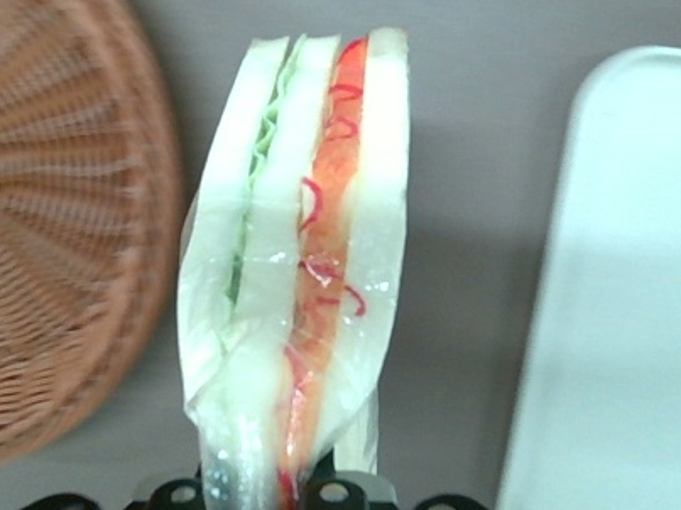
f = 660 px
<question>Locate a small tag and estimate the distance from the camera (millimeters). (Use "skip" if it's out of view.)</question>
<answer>skip</answer>
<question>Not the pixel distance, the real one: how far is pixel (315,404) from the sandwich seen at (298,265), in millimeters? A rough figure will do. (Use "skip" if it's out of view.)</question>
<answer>29</answer>
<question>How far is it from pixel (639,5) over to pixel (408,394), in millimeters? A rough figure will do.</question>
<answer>220</answer>
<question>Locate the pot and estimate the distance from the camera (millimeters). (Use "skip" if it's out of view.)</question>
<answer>skip</answer>
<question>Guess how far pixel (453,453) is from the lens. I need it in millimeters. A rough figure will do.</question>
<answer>353</answer>
